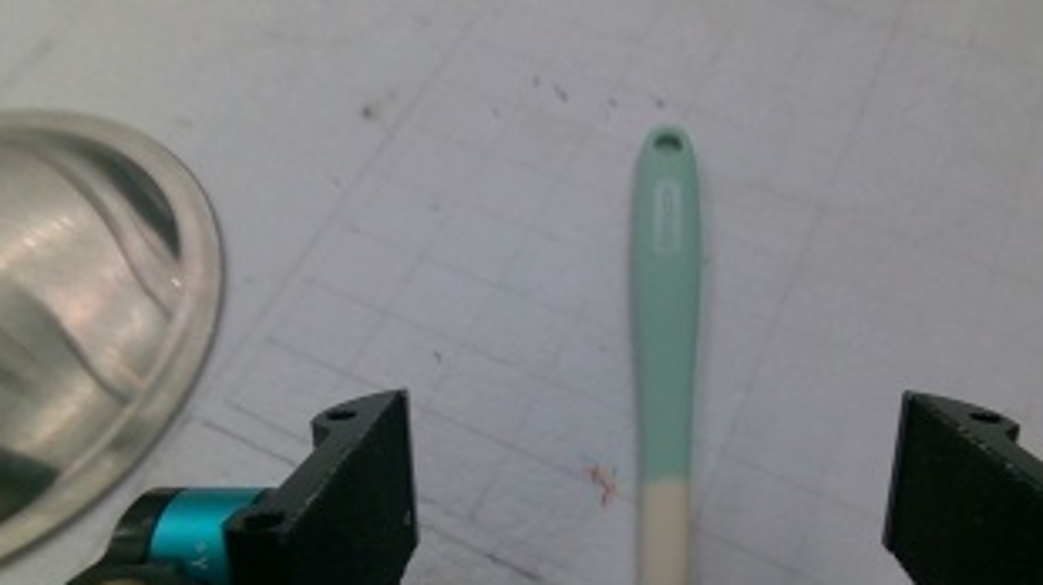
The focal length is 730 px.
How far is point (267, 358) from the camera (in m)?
0.189
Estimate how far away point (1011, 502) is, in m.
0.078
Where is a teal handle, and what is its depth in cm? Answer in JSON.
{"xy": [667, 189], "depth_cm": 20.7}
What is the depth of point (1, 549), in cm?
16.6
